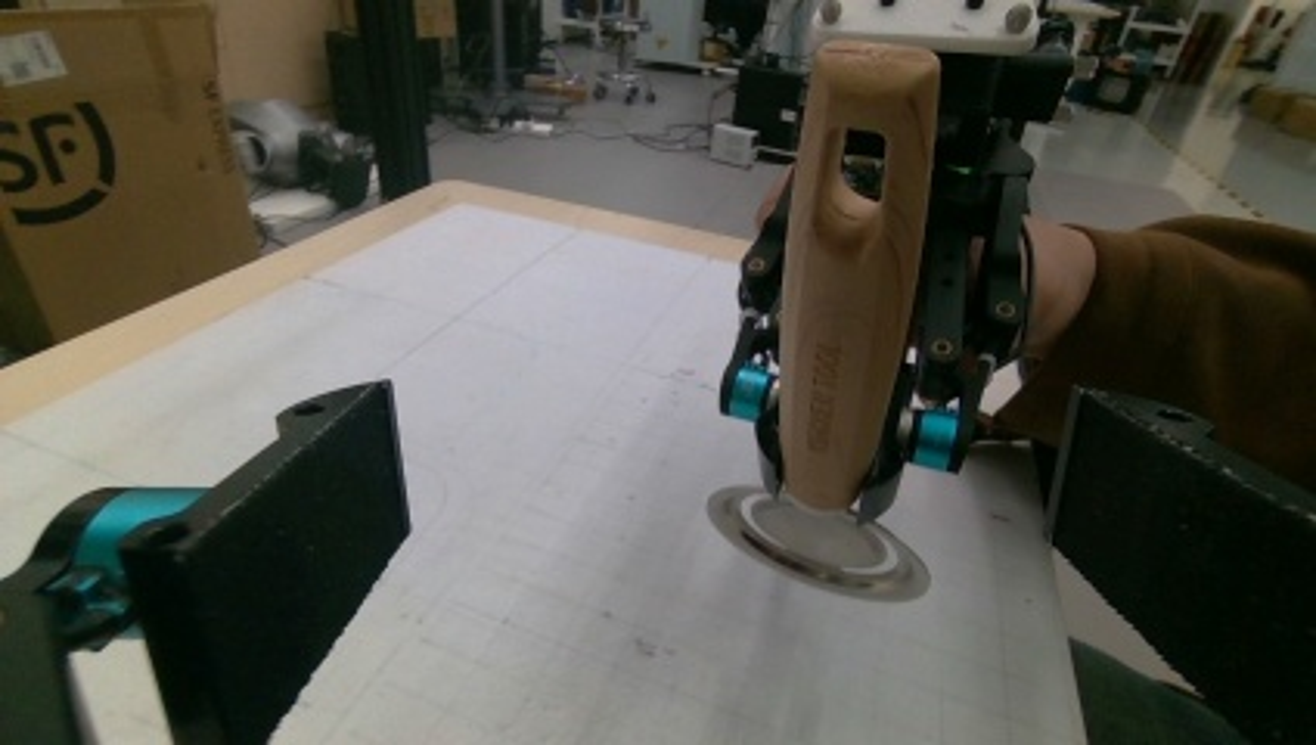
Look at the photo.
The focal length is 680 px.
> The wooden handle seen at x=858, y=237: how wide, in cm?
2.5 cm.
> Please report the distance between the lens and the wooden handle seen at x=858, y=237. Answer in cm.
12.7 cm.
